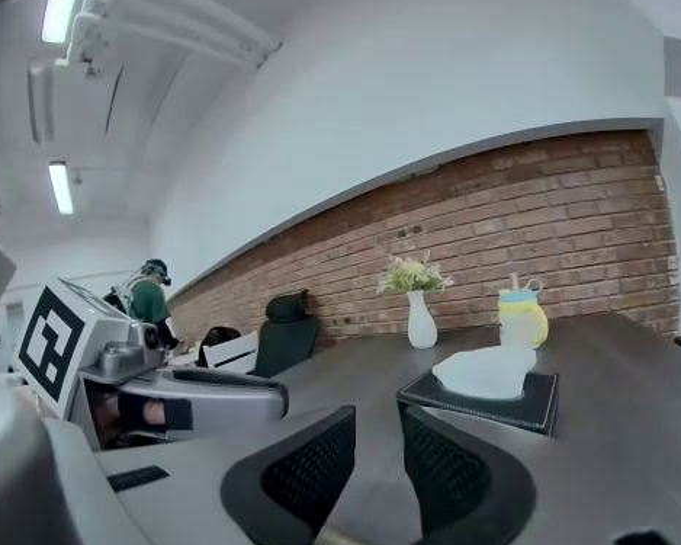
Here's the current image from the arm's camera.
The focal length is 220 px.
In the actual world, point column 349, row 255 is how far from point column 286, row 334? [meters] Tell me briefly. Close to 0.535 m.
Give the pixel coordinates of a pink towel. I don't see a pink towel.
Give me the depth of the box @ column 482, row 406. [meters] Tell me briefly. I'd say 0.191 m.
